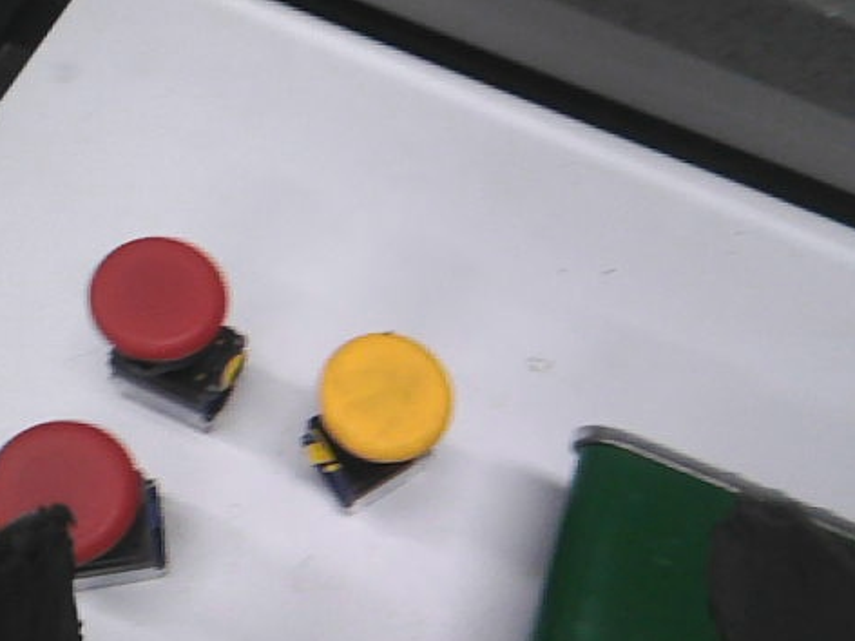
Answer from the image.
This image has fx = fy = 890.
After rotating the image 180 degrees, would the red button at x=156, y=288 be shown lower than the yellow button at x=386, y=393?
Yes.

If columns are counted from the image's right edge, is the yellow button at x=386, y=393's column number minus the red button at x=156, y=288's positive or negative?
Negative.

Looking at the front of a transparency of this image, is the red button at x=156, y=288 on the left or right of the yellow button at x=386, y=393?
Left.

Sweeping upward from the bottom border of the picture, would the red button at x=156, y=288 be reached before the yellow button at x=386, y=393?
No.

